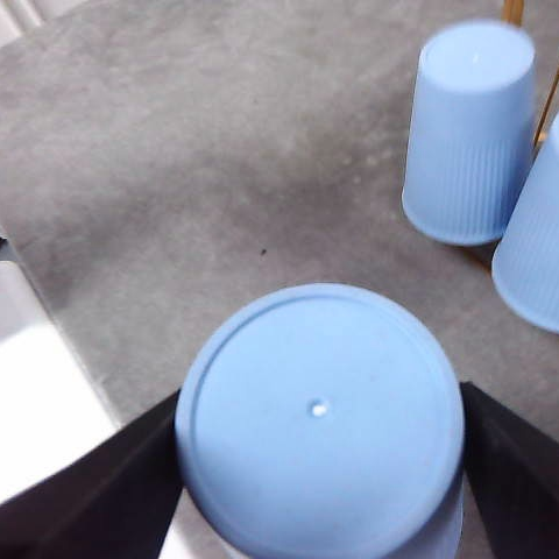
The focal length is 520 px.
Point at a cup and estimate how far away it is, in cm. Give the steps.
Pixel: (473, 101)
Edge pixels: (411, 125), (532, 138)
Apparent size = √((532 - 411)² + (138 - 125)²) = 122 px
Actual size ≈ 6.5 cm
Distance from the camera = focal length × actual size / apparent size = 520 × 6.5 / 122 = 27.7 cm
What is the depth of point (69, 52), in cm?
60.1
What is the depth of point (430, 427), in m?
0.098
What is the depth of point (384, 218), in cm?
40.3
